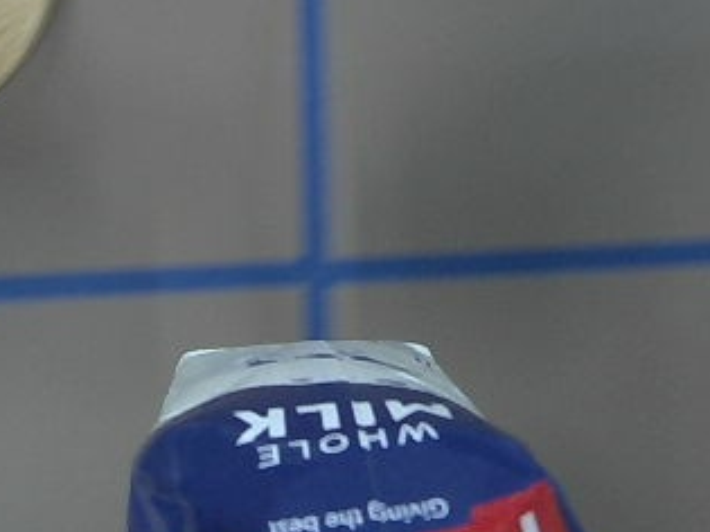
The surface at (609, 373) — depth? Tell me briefly.
Answer: About 44.1 centimetres.
The surface at (16, 463) — depth? Tell me briefly.
Answer: About 41.7 centimetres.
The surface at (449, 240) — depth? Tell me briefly.
Answer: About 43.4 centimetres.
The surface at (440, 158) — depth? Tell me briefly.
Answer: About 43.3 centimetres.
The surface at (107, 348) — depth? Tell me briefly.
Answer: About 42.0 centimetres.
The surface at (255, 334) — depth? Tell me briefly.
Answer: About 42.6 centimetres.
How far from the camera would you say the surface at (276, 152) is? Tell me briefly.
Answer: Maybe 42.6 centimetres.
